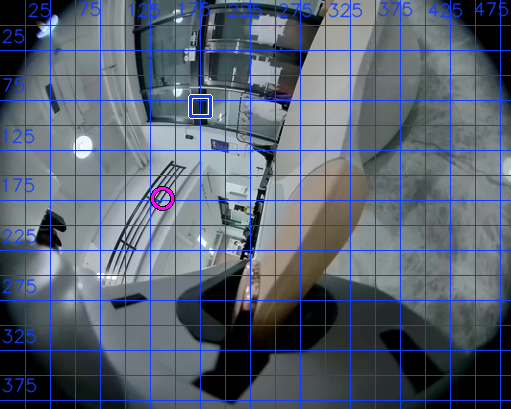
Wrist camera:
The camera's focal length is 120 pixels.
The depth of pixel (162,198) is two hundred sixty-three centimetres.
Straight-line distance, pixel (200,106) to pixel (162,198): two hundred thirty-nine centimetres.
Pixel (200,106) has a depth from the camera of two hundred twelve centimetres.
